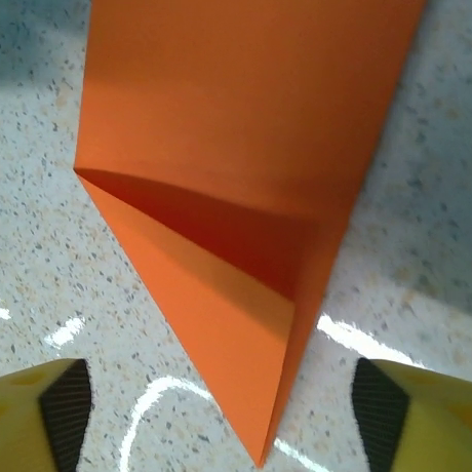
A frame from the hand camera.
| alignment offset from the gripper's centerline to the orange paper @ 236,97 (m; use signs: + is right and up) | 0.005, 0.054 |
| the orange paper @ 236,97 offset from the gripper tips along pointing direction (m) | 0.063 |
